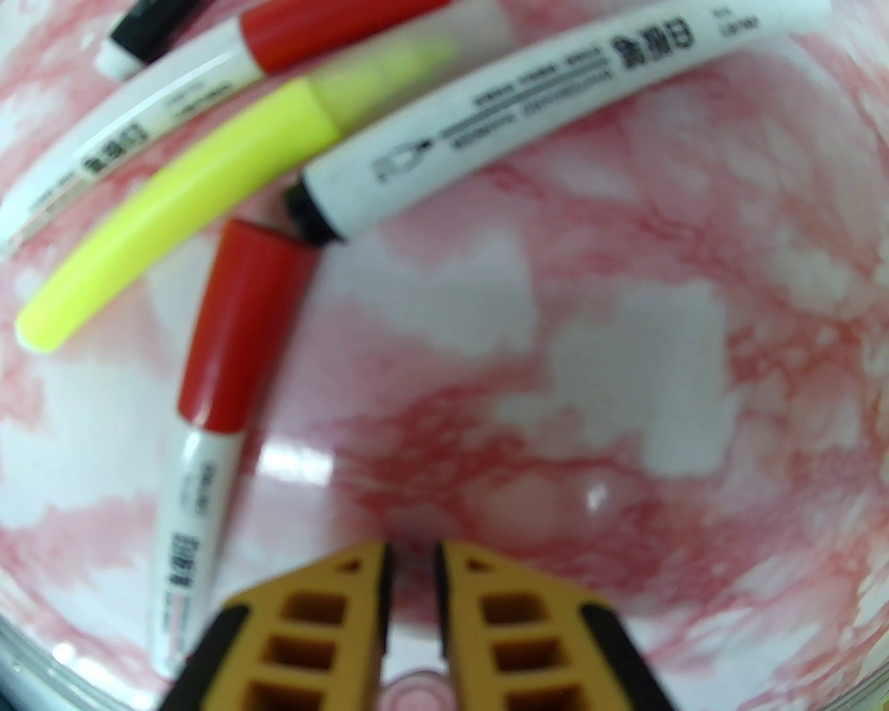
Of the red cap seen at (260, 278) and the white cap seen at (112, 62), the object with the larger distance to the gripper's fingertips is the white cap.
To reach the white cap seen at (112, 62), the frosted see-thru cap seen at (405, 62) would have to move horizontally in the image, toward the left.
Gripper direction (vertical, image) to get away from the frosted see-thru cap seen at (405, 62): down.
